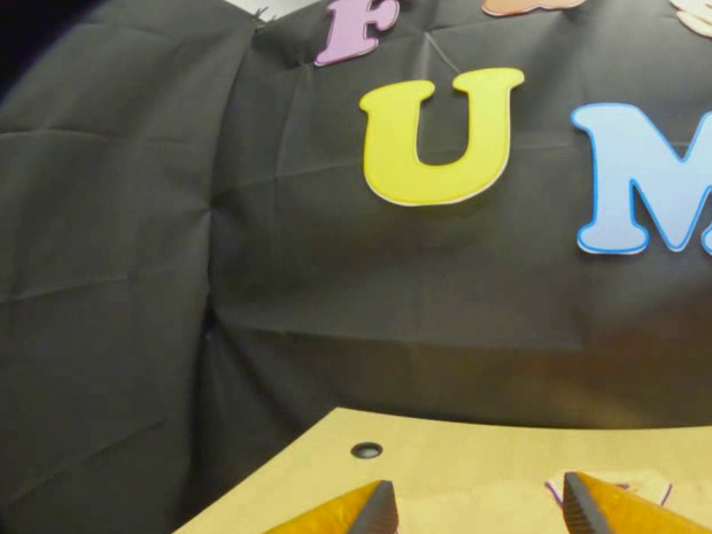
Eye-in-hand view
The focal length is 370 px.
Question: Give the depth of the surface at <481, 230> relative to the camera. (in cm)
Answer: Approx. 43.8 centimeters.

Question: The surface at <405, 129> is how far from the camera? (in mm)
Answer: Approx. 479 millimeters.

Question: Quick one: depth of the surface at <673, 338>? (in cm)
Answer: Approx. 31.5 centimeters.

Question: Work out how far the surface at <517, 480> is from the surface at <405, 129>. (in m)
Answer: Approx. 0.498 meters.

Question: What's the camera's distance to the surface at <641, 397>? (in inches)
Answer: Approx. 13.1 inches.

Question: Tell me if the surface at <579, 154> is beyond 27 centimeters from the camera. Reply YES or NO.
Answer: YES.

